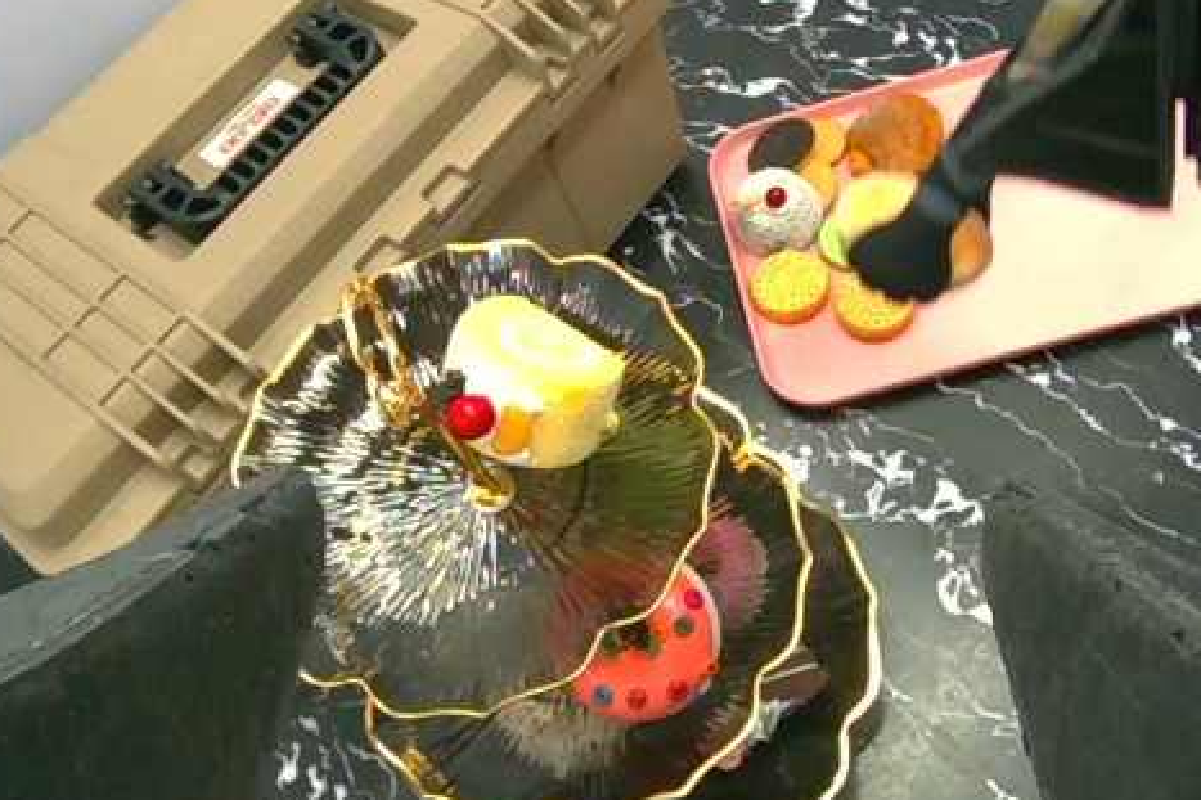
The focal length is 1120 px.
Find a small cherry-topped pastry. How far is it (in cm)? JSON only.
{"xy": [651, 667], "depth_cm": 42.6}
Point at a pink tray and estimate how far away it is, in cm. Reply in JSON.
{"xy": [1107, 266], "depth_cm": 64.5}
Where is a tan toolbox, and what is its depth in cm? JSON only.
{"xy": [394, 93], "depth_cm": 53.7}
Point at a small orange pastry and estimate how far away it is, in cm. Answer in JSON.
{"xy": [893, 137], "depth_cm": 70.3}
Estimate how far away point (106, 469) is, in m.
0.472
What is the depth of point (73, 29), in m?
0.644
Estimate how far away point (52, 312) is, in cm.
51.0
